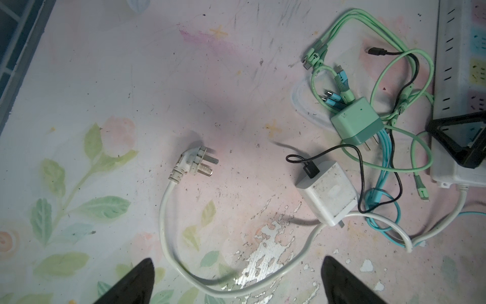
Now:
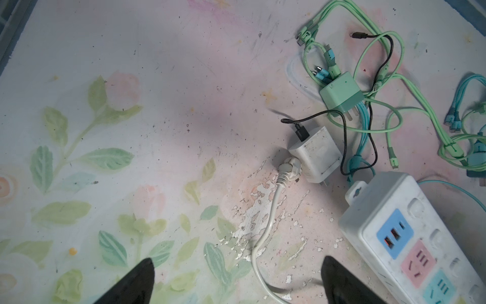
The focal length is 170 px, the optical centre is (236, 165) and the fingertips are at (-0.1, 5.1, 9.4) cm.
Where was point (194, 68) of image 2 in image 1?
[191, 105]
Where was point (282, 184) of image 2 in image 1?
[290, 224]
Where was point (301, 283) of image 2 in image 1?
out of view
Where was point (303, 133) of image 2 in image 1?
[311, 169]
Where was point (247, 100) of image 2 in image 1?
[249, 135]
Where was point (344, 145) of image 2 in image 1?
[361, 181]
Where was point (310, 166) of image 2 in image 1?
[321, 208]
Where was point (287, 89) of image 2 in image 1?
[293, 119]
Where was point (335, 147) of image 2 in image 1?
[349, 185]
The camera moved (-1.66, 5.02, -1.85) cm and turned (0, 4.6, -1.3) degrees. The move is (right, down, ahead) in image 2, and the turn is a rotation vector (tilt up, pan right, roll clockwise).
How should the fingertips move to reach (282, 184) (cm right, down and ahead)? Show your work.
In image 1: (290, 224)
Lens distortion: small
Without the rotation = (290, 224) rotated by (0, -4.6, 1.3) degrees = (274, 224)
Shift in y = 224 - 184 = 40 px
Pixels from centre = 224 - 165 = 59 px
Depth = (focal length × move down - pixels from centre × move ahead) / shift = (170 × 5.02 - 59 × (-1.85)) / 40 = (853.4 - (-109.15)) / 40 = 962.55 / 40 = 24.1 cm
Right of the camera ≈ 6.5 cm
Down from the camera ≈ 2.5 cm
From the fingertips = (right, down, depth) - fingertips = (6.5, 2.5, 24.1) - (-0.1, 5.1, 9.4) = (6.6, -2.6, 14.7) cm
Between the fingers? no
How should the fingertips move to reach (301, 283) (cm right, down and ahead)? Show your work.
In image 1: out of view, so can't triangulate
Depth ≈ 26.0 cm
Right of the camera ≈ 9.9 cm
Down from the camera ≈ 16.6 cm
From the fingertips = (right, down, depth) - fingertips = (9.9, 16.6, 26.0) - (-0.1, 5.1, 9.4) = (10.0, 11.5, 16.6) cm
Between the fingers? no
